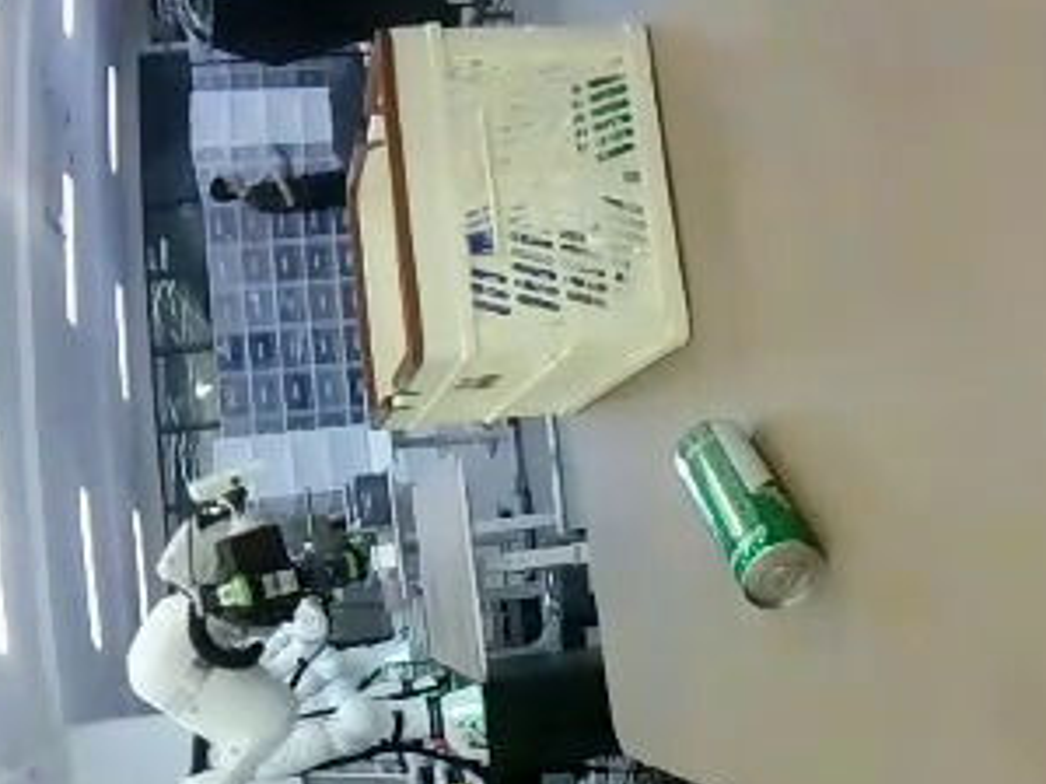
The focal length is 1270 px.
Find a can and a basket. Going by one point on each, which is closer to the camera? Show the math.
Can: pixel (753, 523), depth ≈ 72.9 cm
Basket: pixel (512, 201), depth ≈ 87.9 cm
Depths: 72.9 < 87.9
Answer: can
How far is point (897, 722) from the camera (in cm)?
66.7
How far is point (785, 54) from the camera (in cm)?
69.1
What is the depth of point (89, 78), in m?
5.38
